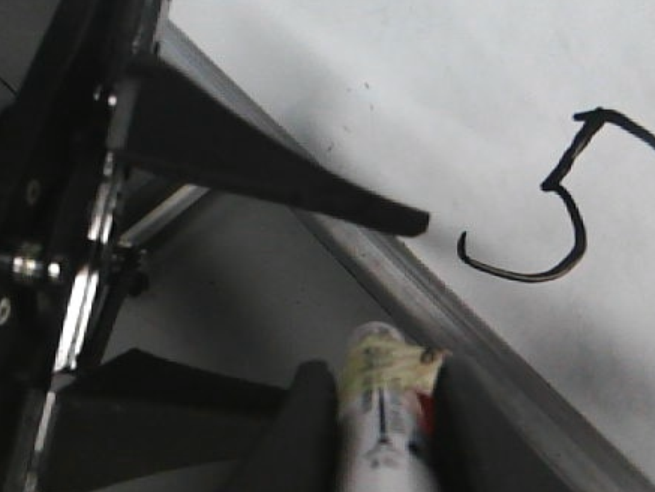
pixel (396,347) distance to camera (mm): 111
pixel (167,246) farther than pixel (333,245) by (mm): 1092
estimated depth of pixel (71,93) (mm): 163
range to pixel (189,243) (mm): 1382
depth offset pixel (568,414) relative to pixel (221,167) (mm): 85
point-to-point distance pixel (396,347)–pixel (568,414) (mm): 152
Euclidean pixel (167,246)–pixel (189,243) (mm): 43
